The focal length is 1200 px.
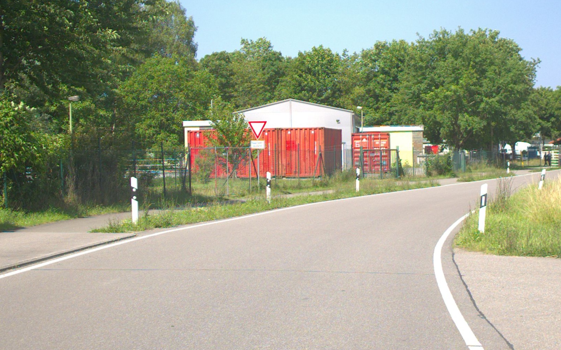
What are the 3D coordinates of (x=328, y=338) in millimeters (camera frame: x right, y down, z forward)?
(404, 1372, 10082)

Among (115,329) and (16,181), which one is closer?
(115,329)

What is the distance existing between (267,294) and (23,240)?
27.4 ft

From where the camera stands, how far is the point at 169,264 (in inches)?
657

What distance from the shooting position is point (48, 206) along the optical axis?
96.1 ft

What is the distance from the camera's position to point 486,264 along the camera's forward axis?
1798 centimetres

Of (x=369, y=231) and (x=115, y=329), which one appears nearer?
(x=115, y=329)

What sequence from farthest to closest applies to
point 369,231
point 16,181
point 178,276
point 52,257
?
point 16,181 > point 369,231 > point 52,257 > point 178,276

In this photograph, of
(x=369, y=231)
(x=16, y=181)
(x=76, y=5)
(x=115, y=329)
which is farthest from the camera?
(x=76, y=5)

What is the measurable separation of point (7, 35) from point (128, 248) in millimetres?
15728

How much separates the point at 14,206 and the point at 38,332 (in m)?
17.9

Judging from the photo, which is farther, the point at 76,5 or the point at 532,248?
the point at 76,5

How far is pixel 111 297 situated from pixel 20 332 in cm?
252

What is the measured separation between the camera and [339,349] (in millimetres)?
9517

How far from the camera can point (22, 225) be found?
81.1 feet

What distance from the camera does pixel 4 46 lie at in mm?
32558

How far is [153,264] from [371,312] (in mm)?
5586

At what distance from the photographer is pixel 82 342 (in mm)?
9710

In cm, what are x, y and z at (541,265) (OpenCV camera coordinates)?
(392, 135, 1792)

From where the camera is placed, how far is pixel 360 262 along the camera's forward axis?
17570 millimetres

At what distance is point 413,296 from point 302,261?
431 centimetres

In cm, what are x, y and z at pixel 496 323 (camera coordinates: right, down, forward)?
(204, 140, 1130)

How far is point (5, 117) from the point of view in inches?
1080
